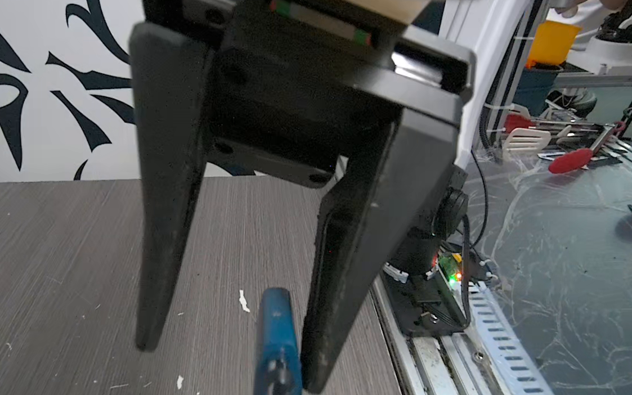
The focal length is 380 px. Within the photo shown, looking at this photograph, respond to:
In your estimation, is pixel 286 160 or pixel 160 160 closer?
pixel 160 160

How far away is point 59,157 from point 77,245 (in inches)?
10.49

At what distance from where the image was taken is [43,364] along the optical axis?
0.34 m

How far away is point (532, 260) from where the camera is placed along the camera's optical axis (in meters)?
0.52

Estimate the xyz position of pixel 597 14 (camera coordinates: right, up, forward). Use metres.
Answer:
(0.762, 0.461, 1.171)

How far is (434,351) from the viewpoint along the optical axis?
15.42 inches

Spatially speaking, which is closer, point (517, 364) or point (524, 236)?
point (517, 364)

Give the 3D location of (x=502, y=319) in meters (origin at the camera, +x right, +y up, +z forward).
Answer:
(0.202, -0.127, 0.430)

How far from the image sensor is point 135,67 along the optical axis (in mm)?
92

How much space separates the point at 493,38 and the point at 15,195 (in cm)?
69.8

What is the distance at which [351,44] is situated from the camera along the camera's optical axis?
4.37 inches

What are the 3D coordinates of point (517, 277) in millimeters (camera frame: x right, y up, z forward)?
(243, -94, 485)

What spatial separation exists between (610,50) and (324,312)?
4.537ft

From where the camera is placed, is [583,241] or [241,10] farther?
[583,241]

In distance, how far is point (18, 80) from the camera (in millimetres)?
593

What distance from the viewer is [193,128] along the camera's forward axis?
0.313ft

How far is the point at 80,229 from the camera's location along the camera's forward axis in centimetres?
51.7

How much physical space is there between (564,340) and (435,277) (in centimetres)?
13.6

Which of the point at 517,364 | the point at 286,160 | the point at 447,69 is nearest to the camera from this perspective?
the point at 447,69

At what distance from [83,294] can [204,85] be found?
1.408 ft

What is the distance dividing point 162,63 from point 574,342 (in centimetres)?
47.1

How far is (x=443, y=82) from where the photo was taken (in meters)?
0.13

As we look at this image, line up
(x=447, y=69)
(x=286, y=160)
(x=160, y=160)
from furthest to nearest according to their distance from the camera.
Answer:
(x=286, y=160) > (x=447, y=69) > (x=160, y=160)
